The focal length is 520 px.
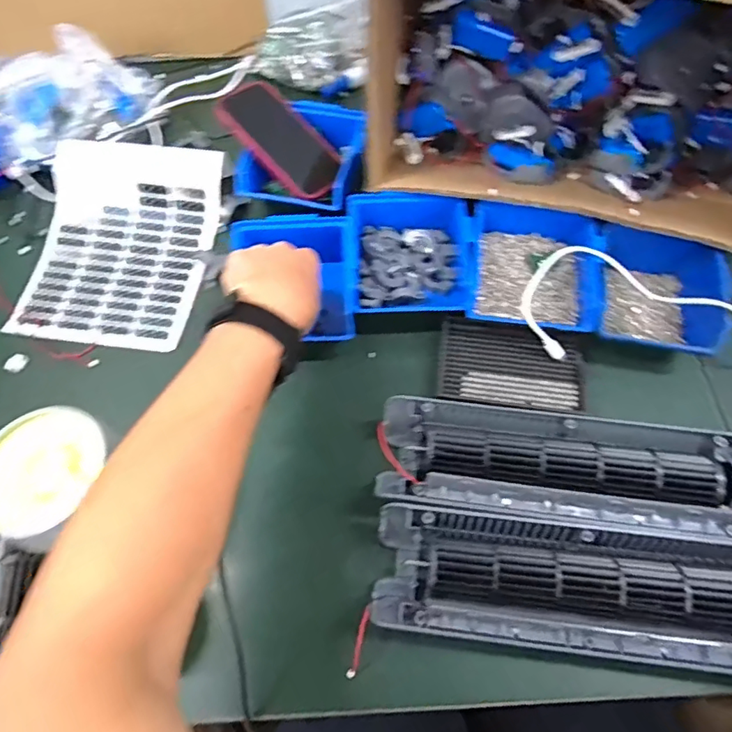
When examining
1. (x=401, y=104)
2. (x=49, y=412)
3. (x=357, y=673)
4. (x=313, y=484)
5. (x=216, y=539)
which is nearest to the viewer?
(x=216, y=539)

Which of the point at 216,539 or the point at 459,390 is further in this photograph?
the point at 459,390

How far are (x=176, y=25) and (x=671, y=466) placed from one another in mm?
855

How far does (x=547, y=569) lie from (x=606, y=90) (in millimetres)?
499

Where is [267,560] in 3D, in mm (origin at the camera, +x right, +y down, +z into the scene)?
(-84, 166, 445)

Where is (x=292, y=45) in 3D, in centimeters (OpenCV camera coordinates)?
(-10.1, -43.8, 71.3)

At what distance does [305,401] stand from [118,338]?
21.3cm

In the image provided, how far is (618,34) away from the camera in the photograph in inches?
20.89

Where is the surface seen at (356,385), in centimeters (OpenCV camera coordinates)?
(-0.9, 1.9, 51.5)

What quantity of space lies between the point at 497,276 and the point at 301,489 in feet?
0.960

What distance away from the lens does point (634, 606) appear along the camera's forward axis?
367 mm

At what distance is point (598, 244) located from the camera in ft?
1.689

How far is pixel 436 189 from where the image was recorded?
0.534m

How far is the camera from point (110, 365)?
0.530 metres

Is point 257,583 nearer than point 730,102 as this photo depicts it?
Yes

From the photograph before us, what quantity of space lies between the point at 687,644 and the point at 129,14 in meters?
0.982

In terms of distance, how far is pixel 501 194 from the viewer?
0.515 meters

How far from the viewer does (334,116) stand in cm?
59.6

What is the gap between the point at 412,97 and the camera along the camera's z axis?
559 millimetres

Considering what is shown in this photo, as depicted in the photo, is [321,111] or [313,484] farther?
[321,111]

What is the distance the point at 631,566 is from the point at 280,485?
0.291 m

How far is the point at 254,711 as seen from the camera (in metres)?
0.392

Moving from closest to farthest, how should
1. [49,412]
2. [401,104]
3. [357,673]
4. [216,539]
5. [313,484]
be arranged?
1. [216,539]
2. [49,412]
3. [357,673]
4. [313,484]
5. [401,104]
